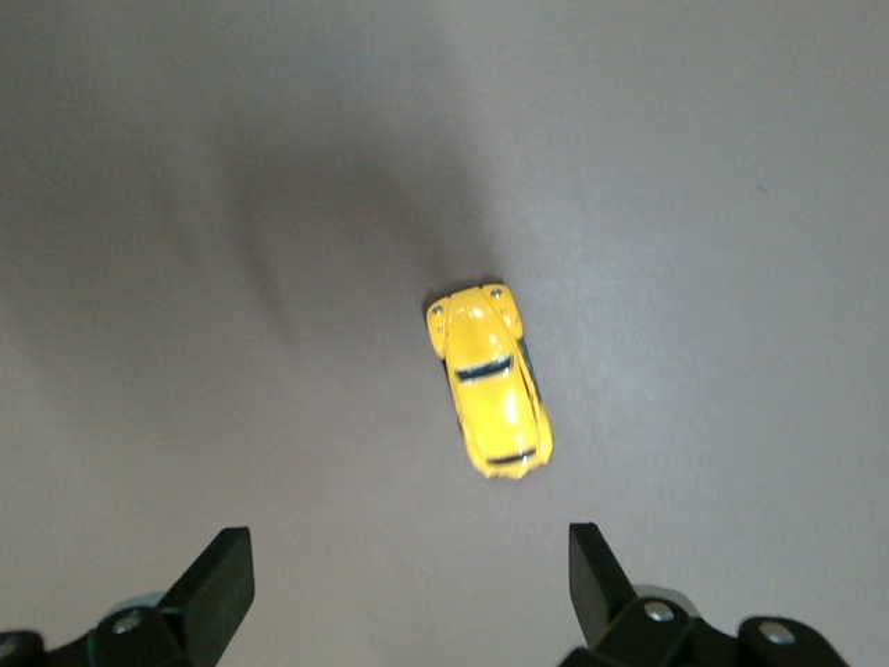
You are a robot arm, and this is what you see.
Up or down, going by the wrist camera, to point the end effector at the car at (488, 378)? up
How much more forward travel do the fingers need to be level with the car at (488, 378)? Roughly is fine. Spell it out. eighty-three millimetres
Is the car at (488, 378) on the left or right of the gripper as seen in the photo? right
